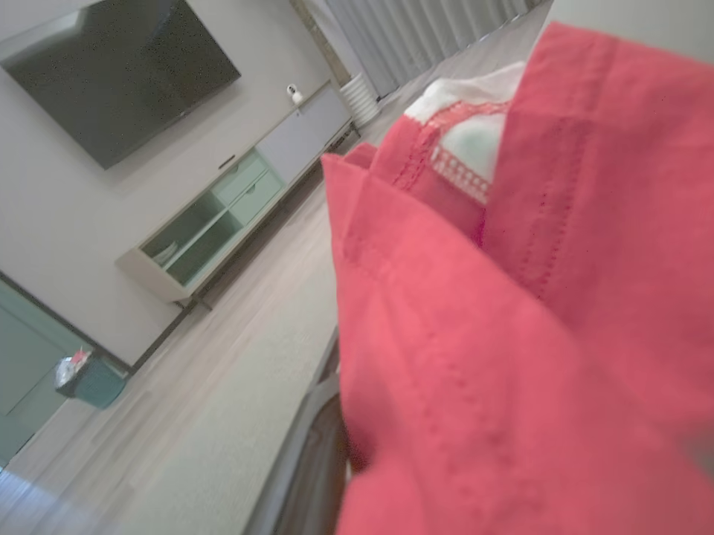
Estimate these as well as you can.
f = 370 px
the spot at (x=375, y=19) vs the spot at (x=184, y=229) closest:
the spot at (x=184, y=229)
the spot at (x=195, y=335) ↔ the spot at (x=80, y=205) distance:
0.93m
the spot at (x=375, y=19) ↔ the spot at (x=288, y=177) distance:
2.03m
direct distance the spot at (x=114, y=52)–the spot at (x=203, y=175):
0.79m
distance from camera to the spot at (x=288, y=177):
2.50m
